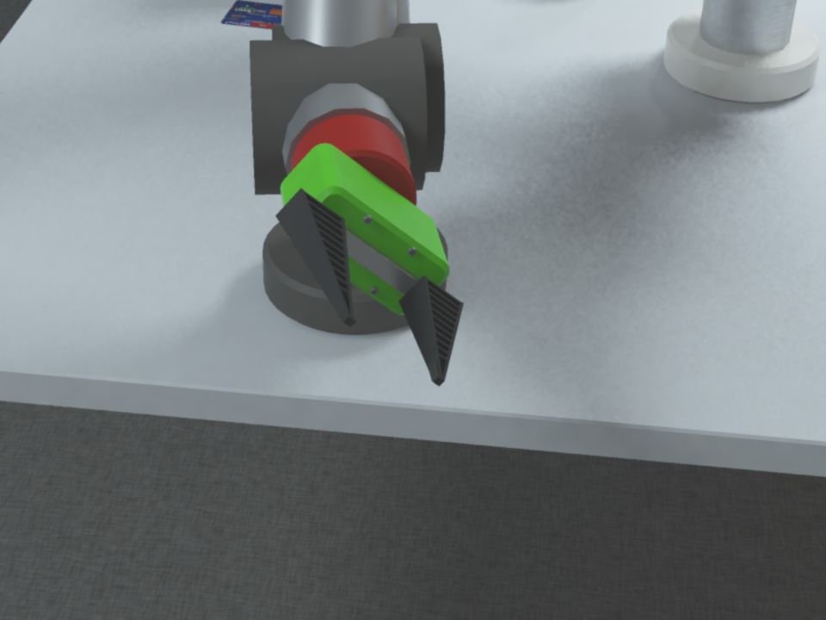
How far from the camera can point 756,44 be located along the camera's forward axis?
1.41 m

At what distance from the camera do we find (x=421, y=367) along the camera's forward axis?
3.565ft

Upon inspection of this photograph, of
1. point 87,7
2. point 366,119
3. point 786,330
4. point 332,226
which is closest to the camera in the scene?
point 332,226

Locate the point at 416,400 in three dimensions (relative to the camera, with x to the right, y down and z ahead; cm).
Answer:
(0.2, 6.0, 105.7)

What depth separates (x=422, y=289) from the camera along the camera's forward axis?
896 millimetres

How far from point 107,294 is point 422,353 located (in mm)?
370

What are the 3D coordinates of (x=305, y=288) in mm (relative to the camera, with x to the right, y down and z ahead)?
(-75, -15, 1102)

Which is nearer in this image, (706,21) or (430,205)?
(430,205)

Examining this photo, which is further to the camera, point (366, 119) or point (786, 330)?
point (786, 330)

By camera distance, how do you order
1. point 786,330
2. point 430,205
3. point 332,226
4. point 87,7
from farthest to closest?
point 87,7
point 430,205
point 786,330
point 332,226

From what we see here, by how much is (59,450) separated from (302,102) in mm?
1215

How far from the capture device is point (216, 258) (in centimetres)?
118.9

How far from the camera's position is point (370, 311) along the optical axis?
1.10 m

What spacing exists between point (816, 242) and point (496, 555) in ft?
2.76

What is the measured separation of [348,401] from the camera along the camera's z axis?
105.7cm

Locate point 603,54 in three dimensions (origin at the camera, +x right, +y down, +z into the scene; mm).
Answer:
(178, -238, 1484)

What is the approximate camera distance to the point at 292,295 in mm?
1110

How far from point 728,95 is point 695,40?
0.07m

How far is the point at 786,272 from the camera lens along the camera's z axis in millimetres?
1193

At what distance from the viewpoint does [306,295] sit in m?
1.10

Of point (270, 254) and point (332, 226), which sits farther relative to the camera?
point (270, 254)

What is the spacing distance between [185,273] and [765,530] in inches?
42.59

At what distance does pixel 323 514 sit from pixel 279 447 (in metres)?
0.14
